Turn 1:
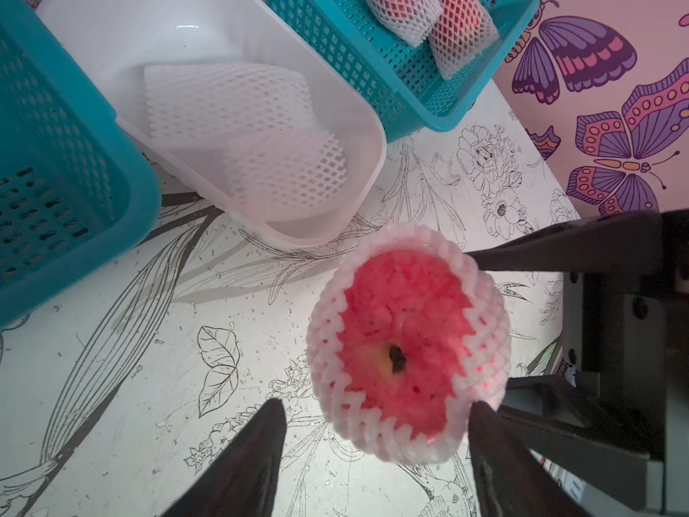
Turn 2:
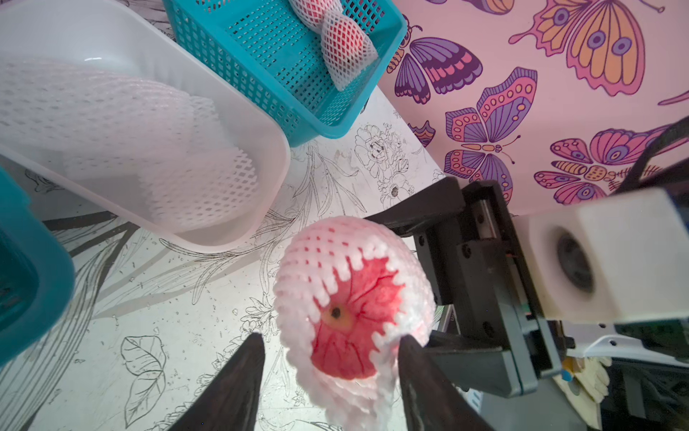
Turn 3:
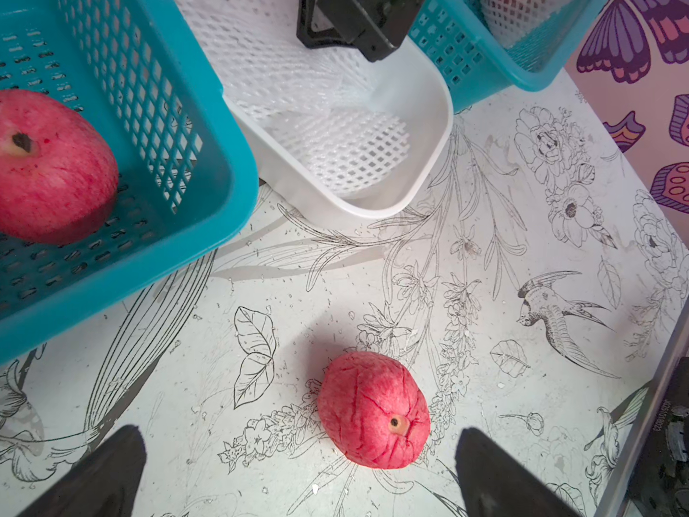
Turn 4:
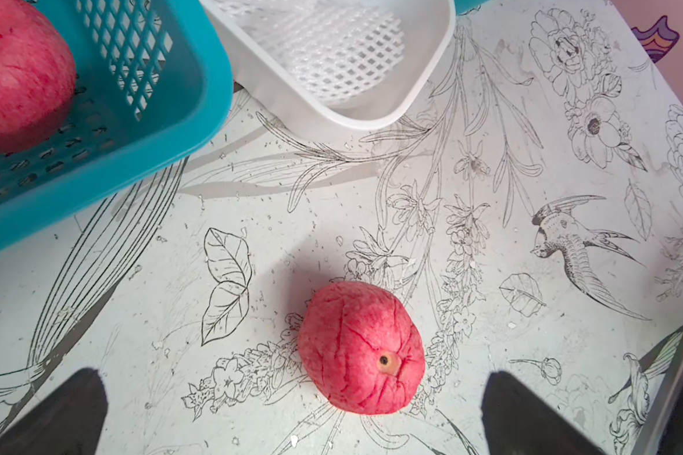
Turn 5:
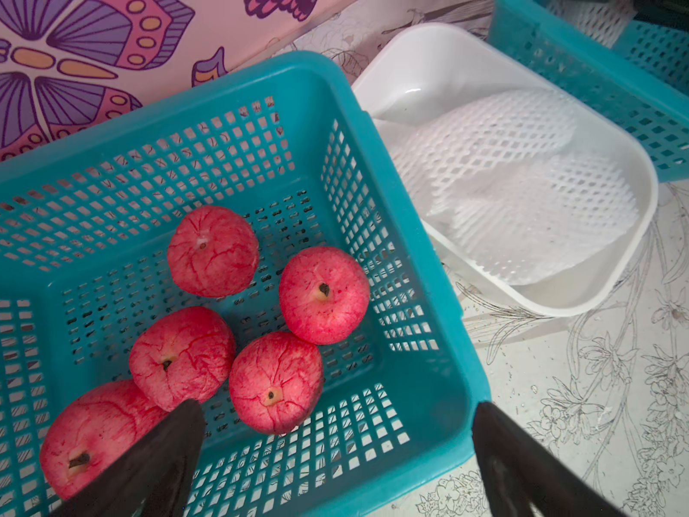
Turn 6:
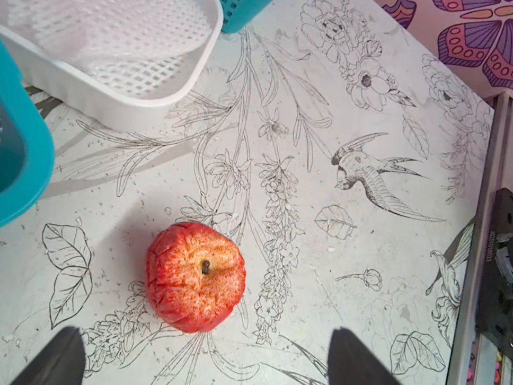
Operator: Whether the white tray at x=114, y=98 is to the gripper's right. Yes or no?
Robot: no
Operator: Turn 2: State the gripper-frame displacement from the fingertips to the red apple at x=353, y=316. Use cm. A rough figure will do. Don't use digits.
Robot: right by one centimetre, then up by one centimetre, then forward by one centimetre
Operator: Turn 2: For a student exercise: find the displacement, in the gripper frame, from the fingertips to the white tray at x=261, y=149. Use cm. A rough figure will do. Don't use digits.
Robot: left by nine centimetres, then up by two centimetres, then forward by twenty-three centimetres
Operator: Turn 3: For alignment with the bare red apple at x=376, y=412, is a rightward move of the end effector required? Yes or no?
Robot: yes
